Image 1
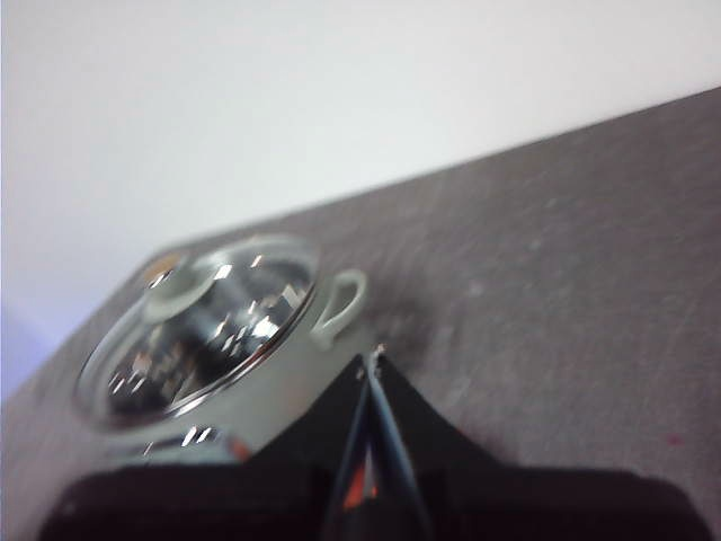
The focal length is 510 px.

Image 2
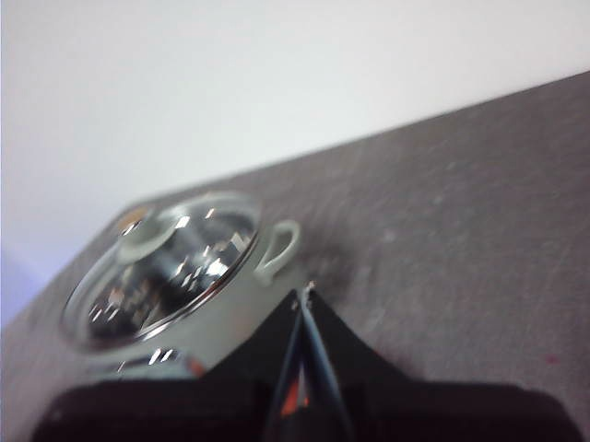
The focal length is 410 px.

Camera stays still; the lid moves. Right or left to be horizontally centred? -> right
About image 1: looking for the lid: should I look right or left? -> left
